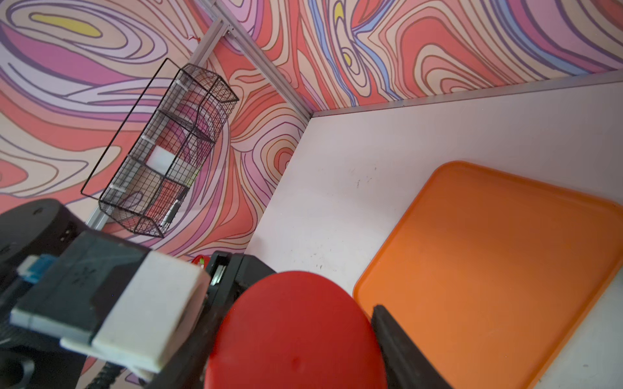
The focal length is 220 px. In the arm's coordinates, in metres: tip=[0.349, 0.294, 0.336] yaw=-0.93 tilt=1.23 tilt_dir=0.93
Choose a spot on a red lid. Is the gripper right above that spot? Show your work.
Red lid: at (293, 336)
Spot straight below the gripper: (302, 318)
Error right in the picture ≈ 0.008 m, after correcting for the viewing angle (in raw pixels, the point is left of the landing spot)
Error up in the picture ≈ -0.008 m
Picture right, in the arm's axes = (cos(yaw), sin(yaw)) = (cos(-0.93), sin(-0.93)) = (0.598, -0.802)
Picture up, in the arm's axes = (-sin(yaw), cos(yaw)) = (0.802, 0.598)
Move = error right × picture right + error up × picture up = 0.008 × (0.598, -0.802) + (-0.008) × (0.802, 0.598) = (-0.002, -0.011) m
Target = tip + move = (0.349, 0.294) + (-0.002, -0.011) = (0.347, 0.283) m
Length of the move = √((-0.002)² + (-0.011)²) = 0.011 m
Lined up (within 0.02 m)? 0.011 < 0.02, so yes
